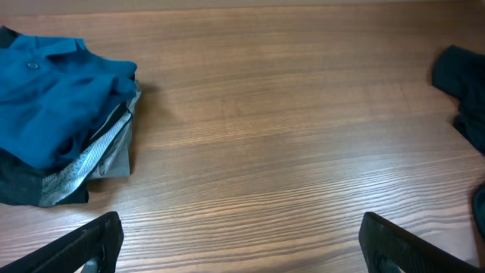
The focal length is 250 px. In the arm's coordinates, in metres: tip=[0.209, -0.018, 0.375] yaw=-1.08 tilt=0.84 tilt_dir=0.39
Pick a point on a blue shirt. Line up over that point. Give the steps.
Blue shirt: at (56, 90)
Spot straight below the gripper: (218, 233)
Error right in the picture: about -0.258 m
Error up in the picture: about 0.198 m
Picture right, in the arm's axes = (cos(yaw), sin(yaw)) = (cos(-1.08), sin(-1.08)) = (0.471, -0.882)
Picture up, in the arm's axes = (-sin(yaw), cos(yaw)) = (0.882, 0.471)
Move = error right * picture right + error up * picture up = -0.258 * (0.471, -0.882) + 0.198 * (0.882, 0.471) = (0.053, 0.321) m
New position = tip + move = (0.209, -0.018) + (0.053, 0.321) = (0.262, 0.303) m
Length of the move = sqrt(0.053^2 + 0.321^2) = 0.325 m
Lined up before moving (within 0.02 m)? 0.325 >= 0.02, so no
